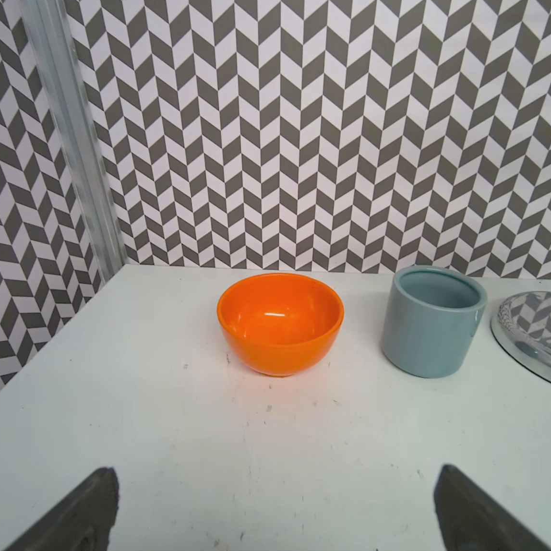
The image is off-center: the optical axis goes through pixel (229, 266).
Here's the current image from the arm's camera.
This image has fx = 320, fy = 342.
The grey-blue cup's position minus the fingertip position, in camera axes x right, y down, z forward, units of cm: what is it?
[15.8, -2.4, 18.0]
